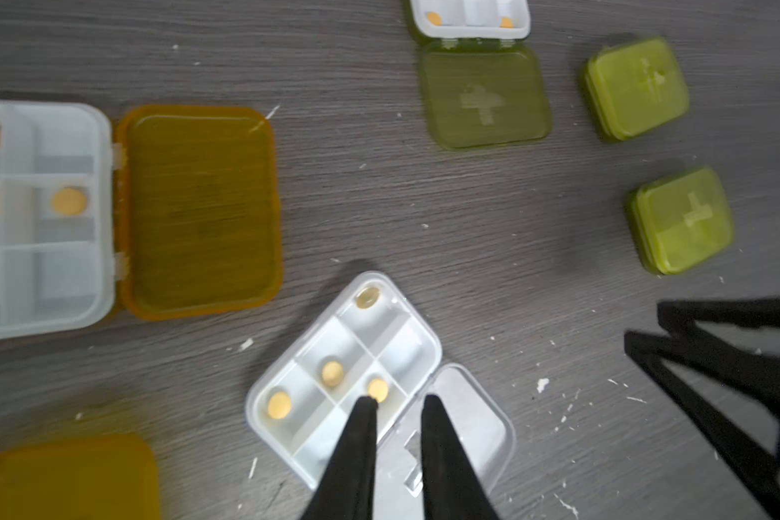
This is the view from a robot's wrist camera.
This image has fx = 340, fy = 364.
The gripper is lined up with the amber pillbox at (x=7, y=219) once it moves 15.8 cm to the left and 2.9 cm up.
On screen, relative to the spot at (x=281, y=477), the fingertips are higher.
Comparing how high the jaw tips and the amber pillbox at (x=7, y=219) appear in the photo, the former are lower.
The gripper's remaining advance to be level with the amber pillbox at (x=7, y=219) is 6.2 cm.
